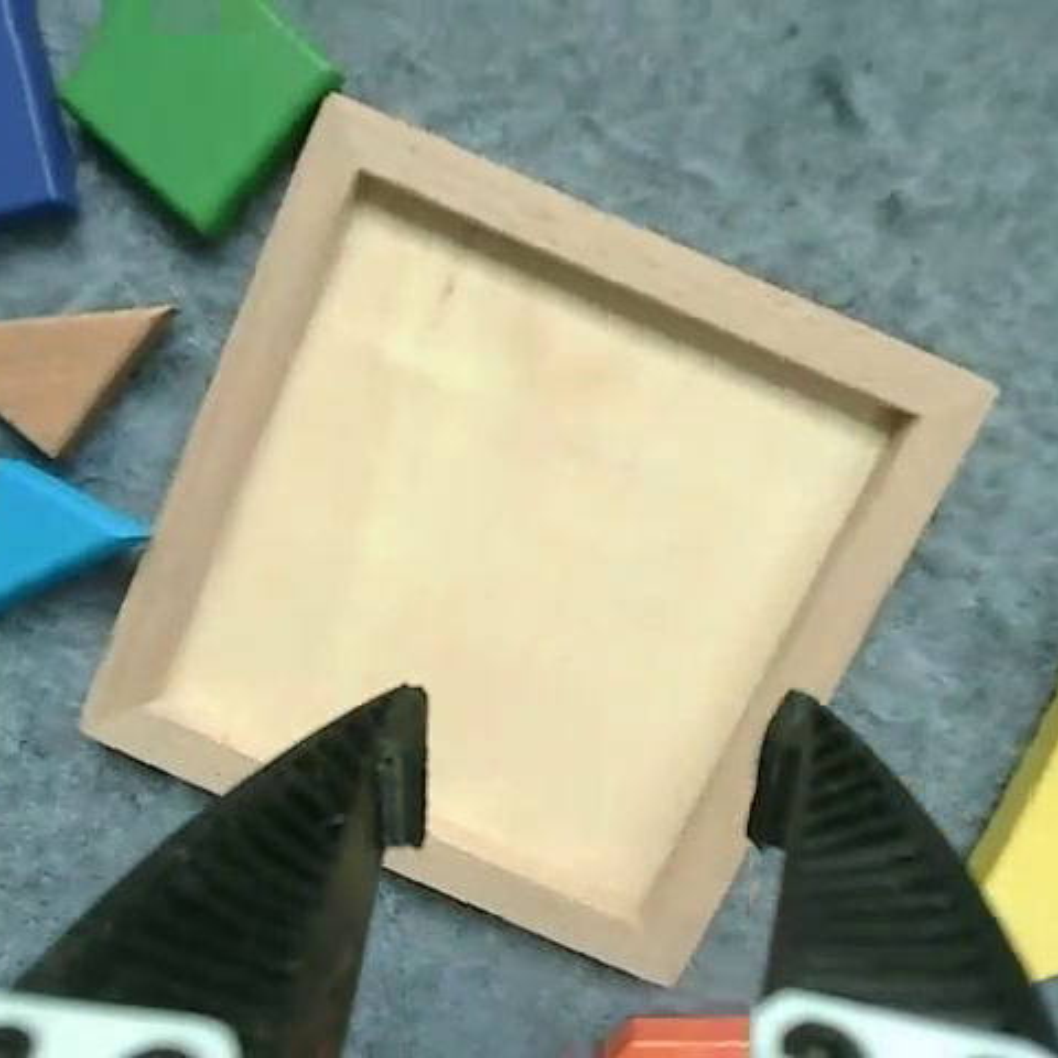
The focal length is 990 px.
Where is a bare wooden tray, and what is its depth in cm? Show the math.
Position in the image: (664, 281)
Edge pixels: (202, 410), (833, 689)
Size in pixels = sqrt((833 - 202)^2 + (689 - 410)^2) = 690 px
Physical size ≈ 11.7 cm
Distance = focal length * physical size / size in pixels = 990 * 11.7 / 690 = 16.8 cm
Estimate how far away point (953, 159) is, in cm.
16.2
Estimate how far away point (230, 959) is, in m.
0.082
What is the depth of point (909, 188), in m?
0.163
